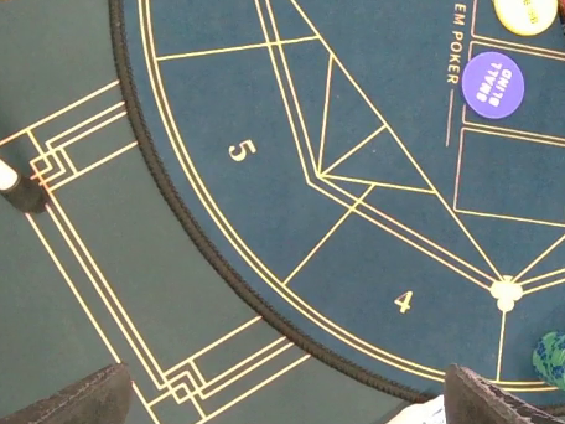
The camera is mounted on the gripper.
Question: If the gripper closed right now aiming at the purple disc, on which side of the purple disc, from the camera's view, would the gripper close, right or left?
Answer: left

Question: To remove the purple disc from the shot by discarding one half, right or left, which half goes?
Answer: right

